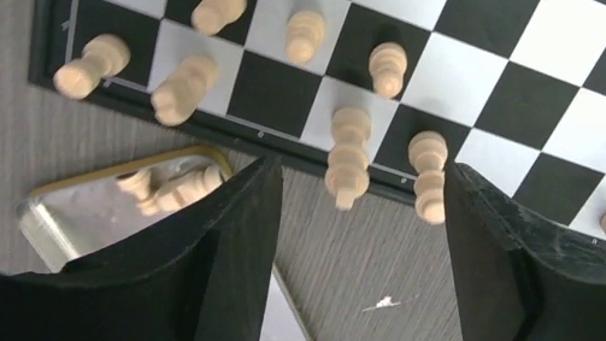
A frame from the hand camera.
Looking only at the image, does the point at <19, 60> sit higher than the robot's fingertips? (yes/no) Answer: Yes
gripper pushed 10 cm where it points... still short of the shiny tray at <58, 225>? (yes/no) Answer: No
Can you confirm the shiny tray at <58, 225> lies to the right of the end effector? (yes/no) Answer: No
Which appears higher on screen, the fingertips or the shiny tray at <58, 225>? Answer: The fingertips
